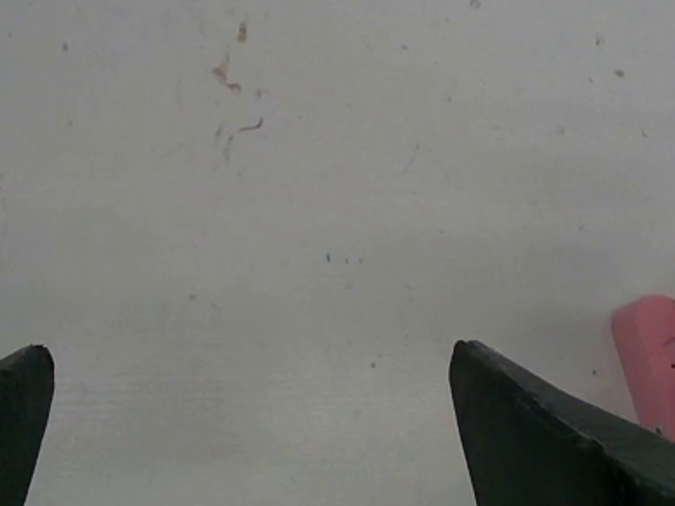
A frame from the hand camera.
Question: Would you say the surface at (100, 393) or the surface at (534, 382) is farther from the camera?
Answer: The surface at (100, 393)

Question: Depth of the surface at (37, 330) from the viewer? Roughly is fine. Write numbers in words.
Answer: Thirty-three centimetres

Question: Estimate depth: the surface at (409, 194). Roughly is fine. Write numbers in words.
Answer: Forty centimetres

Question: What's the camera depth reading for the surface at (178, 84)? Roughly is fine. Write numbers in words.
Answer: Forty centimetres

Question: Report the depth value at the surface at (583, 96). Roughly is fine. Write numbers in words.
Answer: Forty-six centimetres

